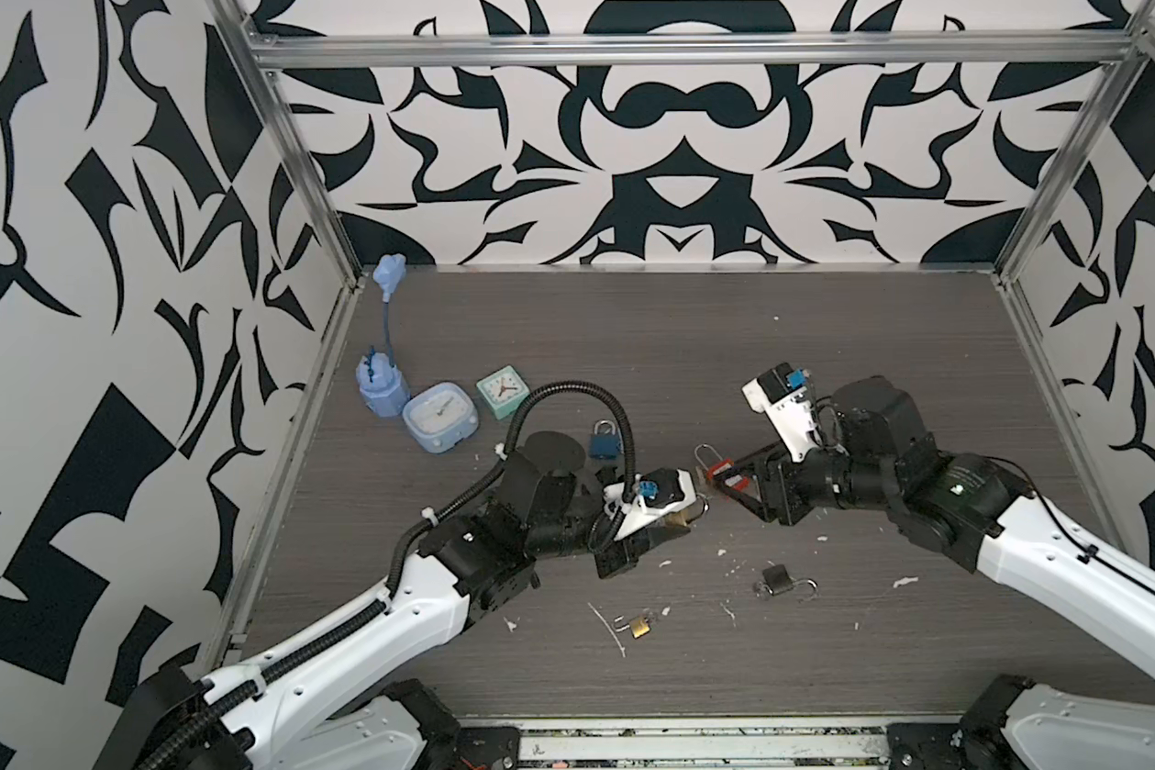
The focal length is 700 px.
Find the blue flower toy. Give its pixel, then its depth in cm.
(383, 391), 99.9 cm
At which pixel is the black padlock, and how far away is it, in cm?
(777, 579), 88.5 cm
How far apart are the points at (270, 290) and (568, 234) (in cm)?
47.9
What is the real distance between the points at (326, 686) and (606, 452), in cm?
56.9
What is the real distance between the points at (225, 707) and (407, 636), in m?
0.123
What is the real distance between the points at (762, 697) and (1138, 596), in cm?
45.8
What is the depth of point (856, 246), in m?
1.268
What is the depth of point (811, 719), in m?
0.788
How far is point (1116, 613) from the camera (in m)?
0.469
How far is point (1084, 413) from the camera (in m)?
1.101
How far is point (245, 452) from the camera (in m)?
0.979
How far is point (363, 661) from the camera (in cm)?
48.7
